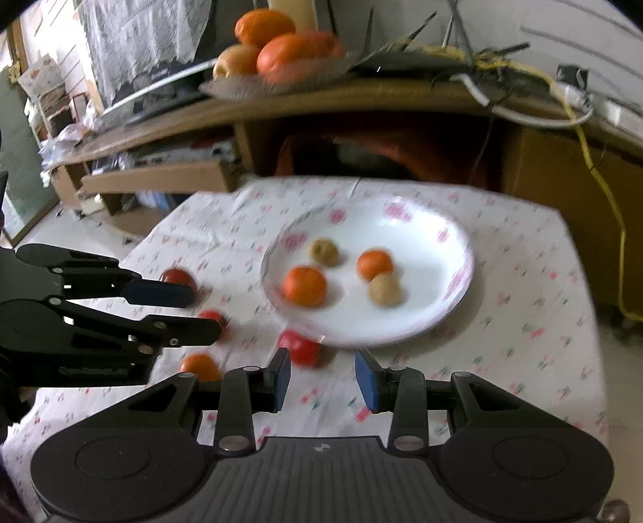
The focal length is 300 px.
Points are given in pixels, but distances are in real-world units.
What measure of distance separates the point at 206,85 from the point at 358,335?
0.381 metres

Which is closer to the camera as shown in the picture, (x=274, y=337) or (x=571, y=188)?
(x=274, y=337)

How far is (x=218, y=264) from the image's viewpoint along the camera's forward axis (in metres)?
0.325

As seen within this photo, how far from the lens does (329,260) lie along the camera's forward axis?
272mm

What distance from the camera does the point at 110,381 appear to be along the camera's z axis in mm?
104

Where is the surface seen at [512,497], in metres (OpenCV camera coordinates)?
(0.034, 0.038, 0.035)

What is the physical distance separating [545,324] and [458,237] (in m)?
0.109

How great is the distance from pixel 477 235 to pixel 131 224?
2.898ft

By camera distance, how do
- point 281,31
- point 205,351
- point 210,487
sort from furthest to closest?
point 281,31, point 205,351, point 210,487

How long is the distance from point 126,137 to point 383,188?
20.63 inches

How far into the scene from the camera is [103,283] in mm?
159

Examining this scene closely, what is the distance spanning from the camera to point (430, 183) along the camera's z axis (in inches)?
15.50

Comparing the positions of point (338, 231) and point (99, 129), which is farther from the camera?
point (99, 129)

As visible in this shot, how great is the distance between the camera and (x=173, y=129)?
0.390m

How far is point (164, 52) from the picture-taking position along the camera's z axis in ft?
1.650

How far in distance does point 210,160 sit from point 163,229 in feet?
0.440

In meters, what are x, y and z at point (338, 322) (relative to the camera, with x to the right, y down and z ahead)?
(0.012, 0.031, 0.236)

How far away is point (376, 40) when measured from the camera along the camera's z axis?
19.95 inches

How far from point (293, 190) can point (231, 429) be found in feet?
1.276

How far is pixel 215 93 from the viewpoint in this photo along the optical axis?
13.60 inches

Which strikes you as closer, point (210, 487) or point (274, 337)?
point (210, 487)

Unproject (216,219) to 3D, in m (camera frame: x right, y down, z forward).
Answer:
(-0.149, -0.090, 0.395)

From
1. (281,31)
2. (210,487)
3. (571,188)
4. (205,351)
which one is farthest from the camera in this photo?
(281,31)
